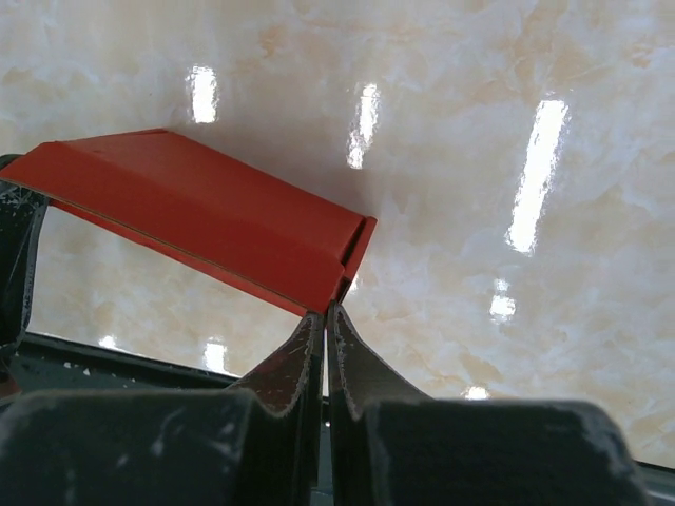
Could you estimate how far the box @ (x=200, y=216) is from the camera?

148 millimetres

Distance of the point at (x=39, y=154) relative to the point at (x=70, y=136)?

107 millimetres

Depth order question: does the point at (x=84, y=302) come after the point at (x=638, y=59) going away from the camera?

yes

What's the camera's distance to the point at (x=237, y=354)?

276 millimetres

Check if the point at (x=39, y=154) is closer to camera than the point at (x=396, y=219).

yes

